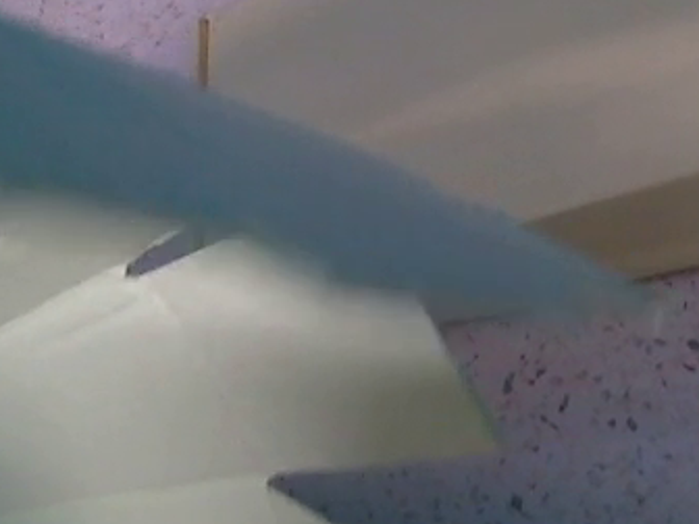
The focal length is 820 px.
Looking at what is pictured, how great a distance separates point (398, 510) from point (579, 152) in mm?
105

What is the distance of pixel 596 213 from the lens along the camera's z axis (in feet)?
0.594

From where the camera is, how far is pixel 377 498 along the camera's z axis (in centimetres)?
22.1

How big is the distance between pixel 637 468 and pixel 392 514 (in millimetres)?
67

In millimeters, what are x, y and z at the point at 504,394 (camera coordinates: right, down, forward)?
(42, 35, 215)

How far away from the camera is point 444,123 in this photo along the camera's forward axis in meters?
0.205

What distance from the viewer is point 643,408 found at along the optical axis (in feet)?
0.645

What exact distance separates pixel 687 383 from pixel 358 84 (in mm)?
114

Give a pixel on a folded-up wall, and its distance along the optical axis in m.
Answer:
(510, 65), 0.202 m

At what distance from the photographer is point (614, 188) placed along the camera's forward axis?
17.7 cm

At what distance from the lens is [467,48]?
210 mm

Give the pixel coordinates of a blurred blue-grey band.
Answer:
(117, 148)

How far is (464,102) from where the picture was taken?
0.671 ft

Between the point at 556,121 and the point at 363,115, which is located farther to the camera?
the point at 363,115

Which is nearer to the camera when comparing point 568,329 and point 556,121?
point 556,121

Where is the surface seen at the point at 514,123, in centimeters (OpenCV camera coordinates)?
(3.9, -3.2, 19.5)

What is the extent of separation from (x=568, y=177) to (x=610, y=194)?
1.1 centimetres

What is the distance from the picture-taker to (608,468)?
0.195 m
